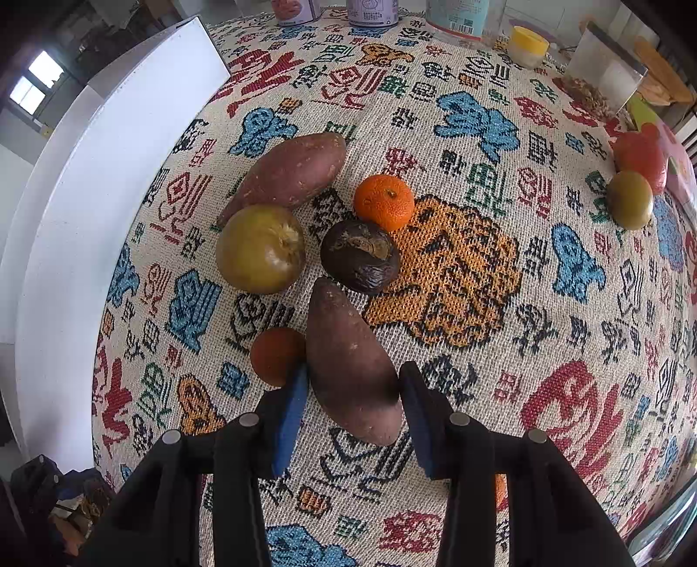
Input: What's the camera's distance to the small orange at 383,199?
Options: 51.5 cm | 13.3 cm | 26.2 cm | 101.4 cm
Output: 13.3 cm
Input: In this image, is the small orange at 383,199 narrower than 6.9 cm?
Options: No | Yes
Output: Yes
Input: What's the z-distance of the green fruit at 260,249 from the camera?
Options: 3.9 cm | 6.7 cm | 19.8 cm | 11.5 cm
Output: 11.5 cm
